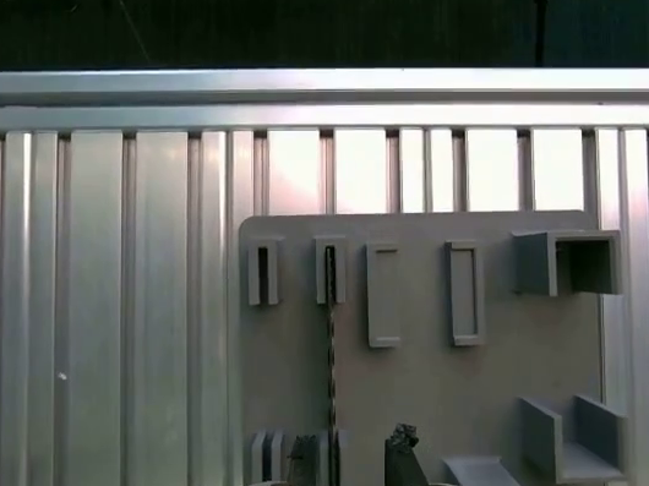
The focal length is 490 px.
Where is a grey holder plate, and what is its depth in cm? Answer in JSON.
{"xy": [442, 343], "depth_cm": 27.8}
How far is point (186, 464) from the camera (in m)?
0.282
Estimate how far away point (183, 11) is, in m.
1.106
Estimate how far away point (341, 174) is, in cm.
28.7
